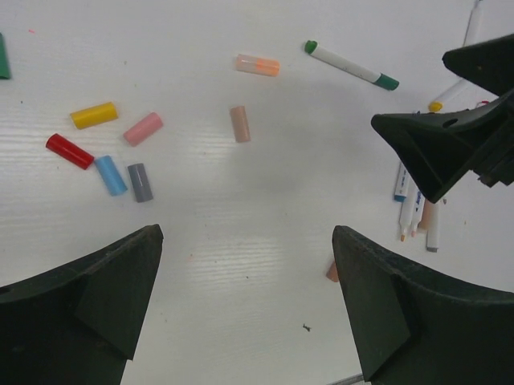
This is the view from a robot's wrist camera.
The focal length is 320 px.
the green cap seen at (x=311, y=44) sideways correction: 0.06 m to the right.
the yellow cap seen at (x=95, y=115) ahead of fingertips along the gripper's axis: 0.11 m.
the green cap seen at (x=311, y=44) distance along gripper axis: 0.23 m.
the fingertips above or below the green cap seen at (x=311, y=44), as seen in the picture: Below.
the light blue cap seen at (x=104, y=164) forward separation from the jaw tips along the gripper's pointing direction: 0.09 m.
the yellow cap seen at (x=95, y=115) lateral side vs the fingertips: Left.
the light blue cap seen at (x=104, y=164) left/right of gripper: Left.
